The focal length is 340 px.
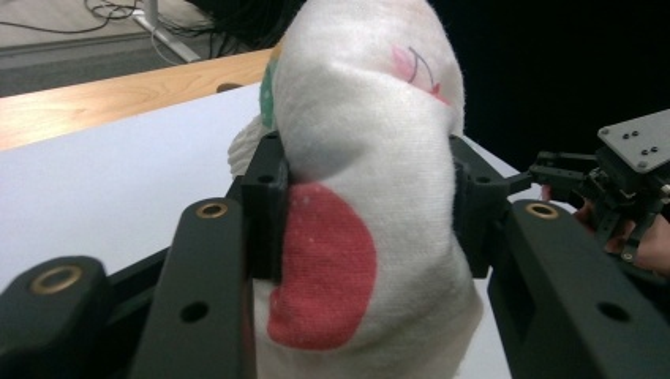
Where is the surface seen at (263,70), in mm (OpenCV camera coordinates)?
(-117, -194, 555)

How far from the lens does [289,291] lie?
80mm

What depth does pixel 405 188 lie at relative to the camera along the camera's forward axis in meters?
0.079

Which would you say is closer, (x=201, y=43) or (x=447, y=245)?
(x=447, y=245)

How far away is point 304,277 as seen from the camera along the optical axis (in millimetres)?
80

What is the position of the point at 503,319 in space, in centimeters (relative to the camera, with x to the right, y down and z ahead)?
(3.9, 3.0, 7.9)

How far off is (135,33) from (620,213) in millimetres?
2085

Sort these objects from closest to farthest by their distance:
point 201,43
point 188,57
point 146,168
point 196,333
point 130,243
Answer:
point 196,333 < point 130,243 < point 146,168 < point 188,57 < point 201,43

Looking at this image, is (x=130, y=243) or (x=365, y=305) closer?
(x=365, y=305)

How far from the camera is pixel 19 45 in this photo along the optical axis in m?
1.418

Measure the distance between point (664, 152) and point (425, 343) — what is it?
0.316 m

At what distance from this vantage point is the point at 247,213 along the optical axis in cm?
8.2

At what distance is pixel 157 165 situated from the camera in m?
0.324

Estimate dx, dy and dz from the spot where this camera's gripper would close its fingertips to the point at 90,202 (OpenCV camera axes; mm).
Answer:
(-203, 15, 169)

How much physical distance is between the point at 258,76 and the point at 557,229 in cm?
53.2

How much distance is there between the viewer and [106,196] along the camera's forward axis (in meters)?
0.285

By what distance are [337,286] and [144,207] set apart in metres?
0.267

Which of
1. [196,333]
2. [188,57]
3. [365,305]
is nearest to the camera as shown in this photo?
[196,333]

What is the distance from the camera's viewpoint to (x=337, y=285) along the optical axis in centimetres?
7.8

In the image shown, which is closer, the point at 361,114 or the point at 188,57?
the point at 361,114

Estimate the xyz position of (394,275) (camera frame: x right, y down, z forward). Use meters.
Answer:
(0.013, 0.019, 0.077)

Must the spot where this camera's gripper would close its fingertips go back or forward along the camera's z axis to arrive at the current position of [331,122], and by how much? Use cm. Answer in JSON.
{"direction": "back", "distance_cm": 2.5}

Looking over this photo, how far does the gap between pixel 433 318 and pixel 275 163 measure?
5.5 centimetres

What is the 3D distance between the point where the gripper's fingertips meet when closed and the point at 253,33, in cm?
211.8

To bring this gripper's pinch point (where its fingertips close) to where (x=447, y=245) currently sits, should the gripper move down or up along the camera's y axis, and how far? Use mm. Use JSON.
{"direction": "down", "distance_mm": 18}

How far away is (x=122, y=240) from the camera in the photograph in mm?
263

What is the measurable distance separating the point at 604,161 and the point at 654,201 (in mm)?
53
